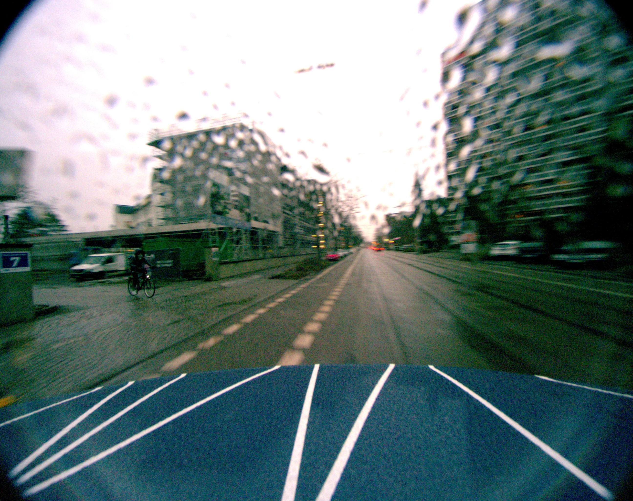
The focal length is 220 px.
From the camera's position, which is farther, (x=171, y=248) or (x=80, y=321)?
(x=171, y=248)

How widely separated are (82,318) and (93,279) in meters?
19.6

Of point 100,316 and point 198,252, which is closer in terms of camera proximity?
point 100,316

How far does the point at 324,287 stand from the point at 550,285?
810 cm

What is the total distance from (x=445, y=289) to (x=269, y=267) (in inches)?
598

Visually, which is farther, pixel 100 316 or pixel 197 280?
pixel 197 280

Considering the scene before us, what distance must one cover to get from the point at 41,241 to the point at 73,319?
48.6 meters

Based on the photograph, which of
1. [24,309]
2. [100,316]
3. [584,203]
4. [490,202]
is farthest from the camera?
[490,202]

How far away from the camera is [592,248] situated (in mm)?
10930

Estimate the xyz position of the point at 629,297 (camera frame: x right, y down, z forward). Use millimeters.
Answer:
(8201, 1169, 5854)

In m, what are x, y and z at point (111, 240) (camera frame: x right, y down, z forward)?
(-35.93, -2.11, 38.82)

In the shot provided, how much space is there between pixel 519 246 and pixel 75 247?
54733 mm

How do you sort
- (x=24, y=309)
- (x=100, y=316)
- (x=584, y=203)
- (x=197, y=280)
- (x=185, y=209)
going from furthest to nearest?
(x=185, y=209) > (x=584, y=203) > (x=197, y=280) > (x=100, y=316) > (x=24, y=309)

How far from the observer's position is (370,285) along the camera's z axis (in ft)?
30.8

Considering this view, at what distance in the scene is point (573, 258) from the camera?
34.9 feet

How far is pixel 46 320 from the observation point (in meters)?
6.15

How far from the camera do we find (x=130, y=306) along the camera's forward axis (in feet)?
26.1

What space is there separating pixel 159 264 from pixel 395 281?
13540mm

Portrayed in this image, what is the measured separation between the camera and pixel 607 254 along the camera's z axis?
32.7 feet

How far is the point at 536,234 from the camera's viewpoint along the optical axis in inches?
849

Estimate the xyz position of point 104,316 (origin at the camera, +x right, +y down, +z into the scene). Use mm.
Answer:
(-6219, 1838, 6474)

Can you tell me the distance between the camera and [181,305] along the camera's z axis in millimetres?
7820

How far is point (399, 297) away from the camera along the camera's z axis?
6943 mm
